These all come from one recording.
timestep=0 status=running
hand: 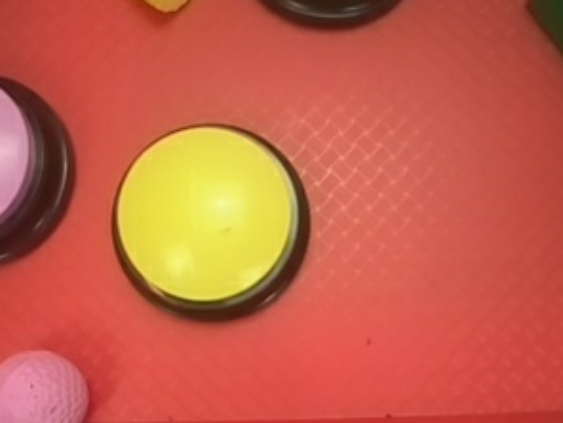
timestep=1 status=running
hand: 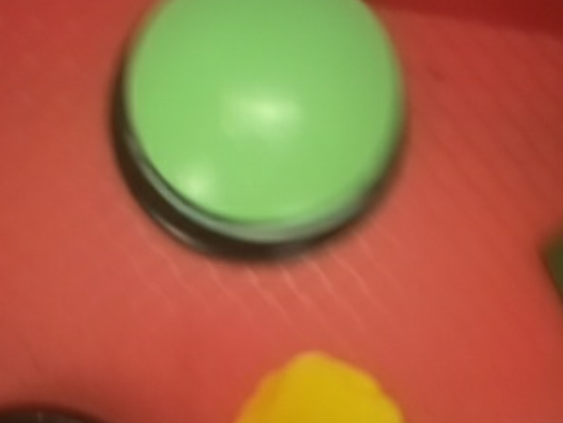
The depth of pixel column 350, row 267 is 19.9 cm.
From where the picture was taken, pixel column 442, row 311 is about 20.1 cm away.
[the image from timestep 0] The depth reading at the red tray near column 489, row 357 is 28.4 cm.
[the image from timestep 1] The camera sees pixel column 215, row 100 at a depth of 16.1 cm.
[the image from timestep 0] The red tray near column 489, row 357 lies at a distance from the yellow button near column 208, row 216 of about 14.5 cm.
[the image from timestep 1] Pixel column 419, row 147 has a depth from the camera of 20.5 cm.
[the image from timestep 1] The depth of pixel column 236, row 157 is 16.2 cm.
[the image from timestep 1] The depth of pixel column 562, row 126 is 21.1 cm.
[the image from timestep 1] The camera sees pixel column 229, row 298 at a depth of 19.4 cm.
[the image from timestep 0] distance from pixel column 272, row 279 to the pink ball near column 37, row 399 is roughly 10.8 cm
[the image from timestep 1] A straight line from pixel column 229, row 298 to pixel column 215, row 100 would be 6.3 cm long.
